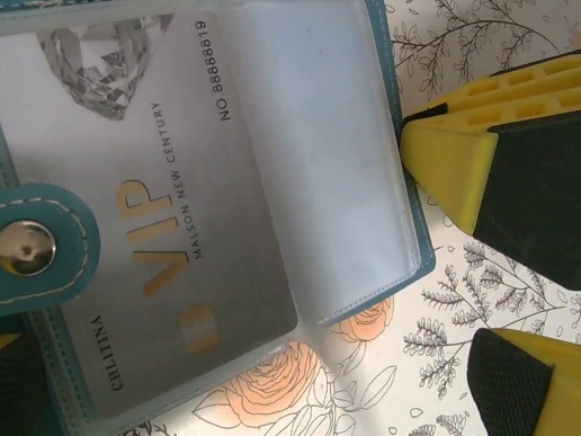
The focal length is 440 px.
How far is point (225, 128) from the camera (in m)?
0.114
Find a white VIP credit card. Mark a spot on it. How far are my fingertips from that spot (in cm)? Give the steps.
Where the fingertips would meet: at (255, 351), depth: about 9.4 cm
White VIP credit card: at (119, 112), depth: about 10.1 cm
Forward = object depth - fingertip depth = 10.1 - 9.4 = 0.7 cm
Right of the fingertips: about -3.1 cm
Down from the fingertips: about -5.2 cm
Total distance = sqrt(forward^2 + right^2 + down^2) = sqrt(0.7^2 + (-3.1)^2 + (-5.2)^2) = 6.1 cm
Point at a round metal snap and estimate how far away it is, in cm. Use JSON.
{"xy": [24, 243], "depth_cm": 7.6}
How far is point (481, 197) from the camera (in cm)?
12.9
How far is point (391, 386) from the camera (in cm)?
15.7
